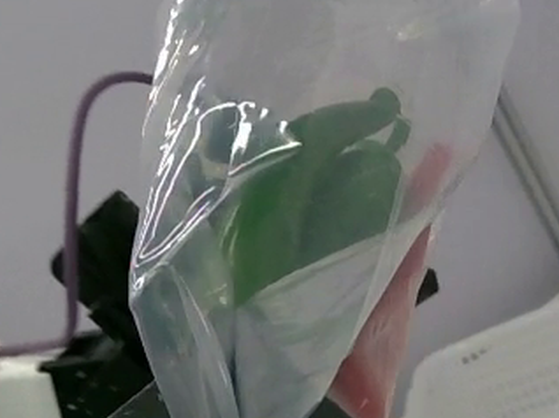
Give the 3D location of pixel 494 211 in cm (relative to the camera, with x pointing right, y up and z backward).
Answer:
(31.4, -0.4, -101.8)

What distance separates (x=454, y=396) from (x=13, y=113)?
58.8 cm

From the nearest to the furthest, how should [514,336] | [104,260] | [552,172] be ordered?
[104,260] < [514,336] < [552,172]

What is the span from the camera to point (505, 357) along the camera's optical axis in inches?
28.64

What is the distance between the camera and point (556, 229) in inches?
40.83

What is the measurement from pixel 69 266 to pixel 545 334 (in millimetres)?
500

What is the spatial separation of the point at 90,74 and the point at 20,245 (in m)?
0.22

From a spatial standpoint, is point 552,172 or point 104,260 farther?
point 552,172

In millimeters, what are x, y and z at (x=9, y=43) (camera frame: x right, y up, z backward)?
(-313, 192, -789)

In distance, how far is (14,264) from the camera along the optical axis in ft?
2.61

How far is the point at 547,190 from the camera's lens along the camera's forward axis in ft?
3.35

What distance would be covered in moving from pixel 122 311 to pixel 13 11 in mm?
494

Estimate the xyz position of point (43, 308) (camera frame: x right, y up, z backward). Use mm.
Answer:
(-280, -118, -802)

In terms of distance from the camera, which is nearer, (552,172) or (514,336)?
(514,336)

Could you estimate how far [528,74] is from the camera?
0.93 metres

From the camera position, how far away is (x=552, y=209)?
1.03 m

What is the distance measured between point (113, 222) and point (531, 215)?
771mm

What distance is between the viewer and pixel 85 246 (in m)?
0.43

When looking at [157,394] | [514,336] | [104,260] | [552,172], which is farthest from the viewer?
[552,172]

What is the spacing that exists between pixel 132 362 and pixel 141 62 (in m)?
0.48

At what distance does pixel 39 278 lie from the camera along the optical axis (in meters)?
0.81

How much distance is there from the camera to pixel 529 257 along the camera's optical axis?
1036 mm
